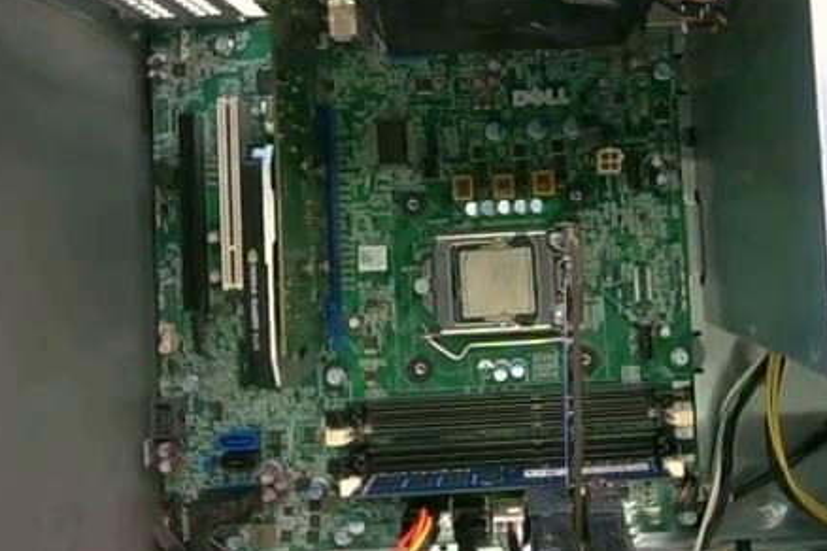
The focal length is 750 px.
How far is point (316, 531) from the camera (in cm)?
33.5
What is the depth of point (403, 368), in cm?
34.0
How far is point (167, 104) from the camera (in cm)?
34.5
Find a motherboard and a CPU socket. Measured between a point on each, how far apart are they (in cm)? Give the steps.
Motherboard: pixel (372, 214), depth ≈ 34.4 cm
CPU socket: pixel (495, 280), depth ≈ 33.8 cm
Offset in the image plane ≈ 6.4 cm
Depth offset = 34.4 - 33.8 = 0.6 cm
Straight-line distance = sqrt(offset in the image plane^2 + depth offset^2) = sqrt(6.4^2 + 0.6^2) = 6.4 cm
